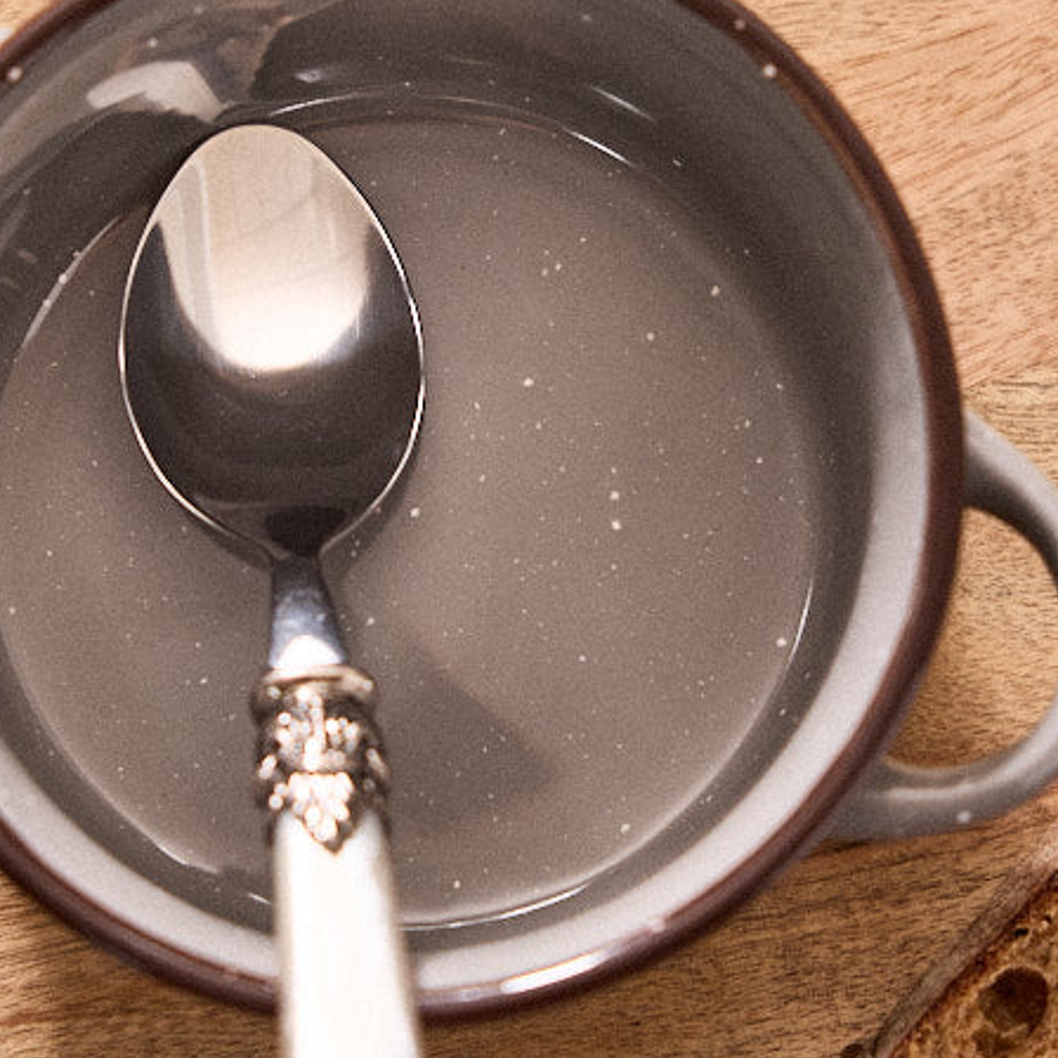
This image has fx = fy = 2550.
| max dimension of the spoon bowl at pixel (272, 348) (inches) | 2.2 |
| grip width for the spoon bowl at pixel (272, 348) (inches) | 1.5 |
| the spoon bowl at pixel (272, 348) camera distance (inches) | 12.7 |
